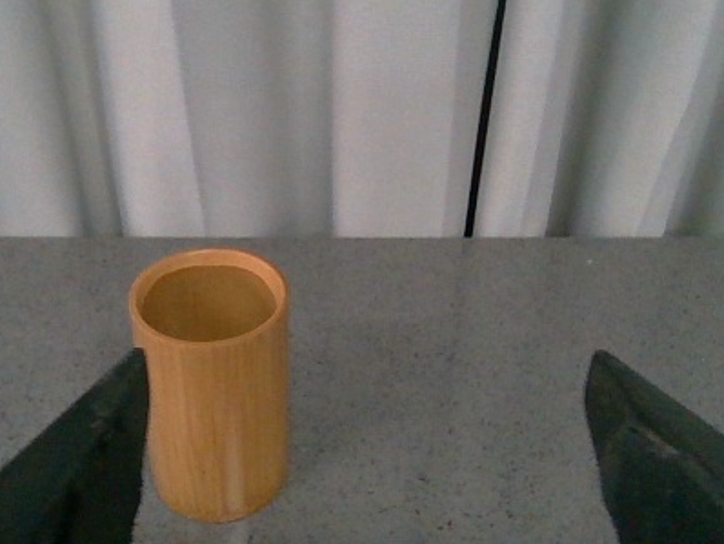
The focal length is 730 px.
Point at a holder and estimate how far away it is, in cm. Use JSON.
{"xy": [213, 382], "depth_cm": 33.8}
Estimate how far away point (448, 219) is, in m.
0.67
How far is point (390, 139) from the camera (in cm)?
62.0
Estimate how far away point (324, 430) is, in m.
0.46
